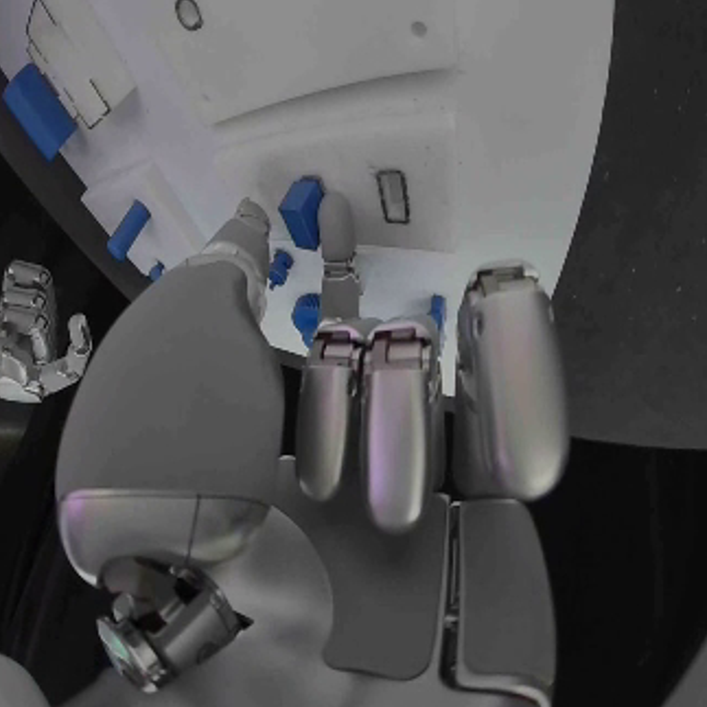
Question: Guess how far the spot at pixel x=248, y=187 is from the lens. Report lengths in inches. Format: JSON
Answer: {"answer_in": 5.3}

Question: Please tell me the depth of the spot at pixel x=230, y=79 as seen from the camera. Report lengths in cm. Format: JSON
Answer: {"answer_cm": 8.8}

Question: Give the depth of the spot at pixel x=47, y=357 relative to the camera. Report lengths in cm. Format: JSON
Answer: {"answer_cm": 18.3}

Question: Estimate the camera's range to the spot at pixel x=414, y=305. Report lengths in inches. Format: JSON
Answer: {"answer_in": 7.3}

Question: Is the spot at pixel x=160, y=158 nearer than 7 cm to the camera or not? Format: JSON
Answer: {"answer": false}

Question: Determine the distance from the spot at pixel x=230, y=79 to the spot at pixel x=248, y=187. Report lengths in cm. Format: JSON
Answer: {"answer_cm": 5.0}

